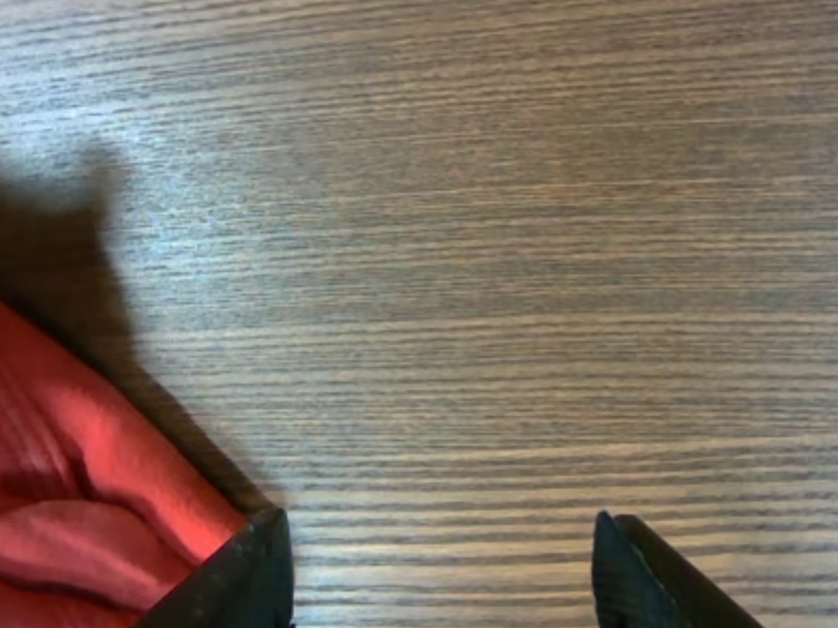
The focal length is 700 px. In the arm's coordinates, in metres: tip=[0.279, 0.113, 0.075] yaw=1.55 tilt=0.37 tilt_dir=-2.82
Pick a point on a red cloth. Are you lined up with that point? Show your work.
Red cloth: at (1, 515)
Going straight down, the gripper lands at: (503, 395)
Error right in the image ≈ -0.128 m
Error up in the image ≈ -0.032 m
Image right, in the arm's axes = (cos(yaw), sin(yaw)) = (cos(1.55), sin(1.55)) = (0.021, 1.000)
Image up, in the arm's axes = (-sin(yaw), cos(yaw)) = (-1.000, 0.021)
Move = error right × image right + error up × image up = -0.128 × (0.021, 1.000) + (-0.032) × (-1.000, 0.021) = (0.029, -0.129) m
New position = tip + move = (0.279, 0.113) + (0.029, -0.129) = (0.308, -0.016) m
Length of the move = √(0.029² + (-0.129)²) = 0.132 m
Lined up (within 0.02 m)? 0.132 ≥ 0.02, so no
